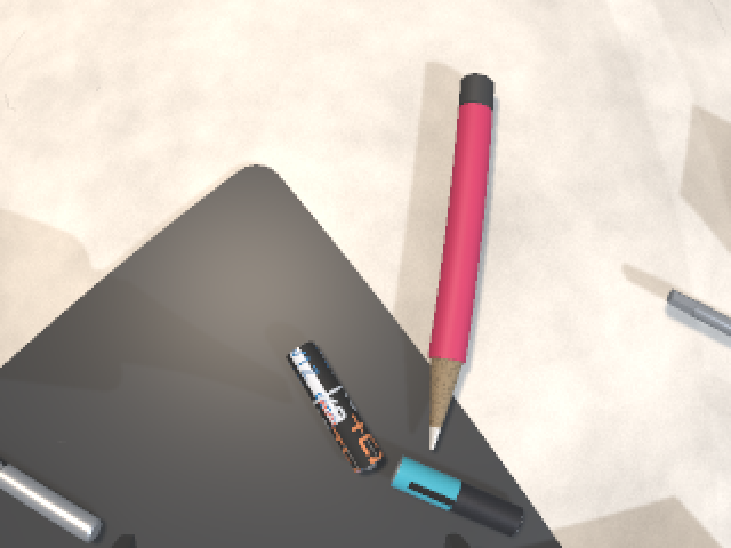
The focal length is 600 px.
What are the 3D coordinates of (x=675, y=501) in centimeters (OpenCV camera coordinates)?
(11.5, 7.7, 18.9)

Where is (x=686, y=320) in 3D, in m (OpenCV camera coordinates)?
(0.119, 0.014, 0.202)

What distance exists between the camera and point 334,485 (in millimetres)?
189

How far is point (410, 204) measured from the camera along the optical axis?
0.694 feet

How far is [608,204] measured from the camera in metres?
0.212

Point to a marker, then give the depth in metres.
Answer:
(460, 245), 0.193 metres

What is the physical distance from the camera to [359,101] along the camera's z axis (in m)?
0.220

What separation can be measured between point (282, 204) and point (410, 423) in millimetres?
87

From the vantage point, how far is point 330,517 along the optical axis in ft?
0.612

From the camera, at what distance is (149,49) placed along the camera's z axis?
22.8cm

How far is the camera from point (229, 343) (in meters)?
0.199

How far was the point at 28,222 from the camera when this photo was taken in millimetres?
213

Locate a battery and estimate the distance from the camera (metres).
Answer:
(334, 407), 0.184 metres
